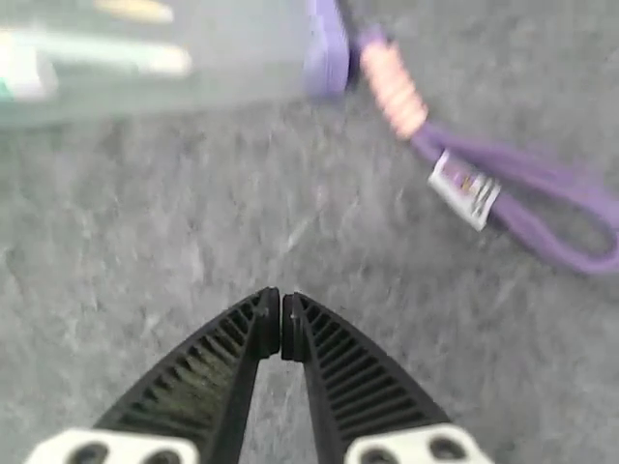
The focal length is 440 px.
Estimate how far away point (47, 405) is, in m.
0.15
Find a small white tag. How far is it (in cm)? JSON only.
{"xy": [471, 192], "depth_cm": 18.2}
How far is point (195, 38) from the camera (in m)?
0.19
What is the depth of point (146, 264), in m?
0.17
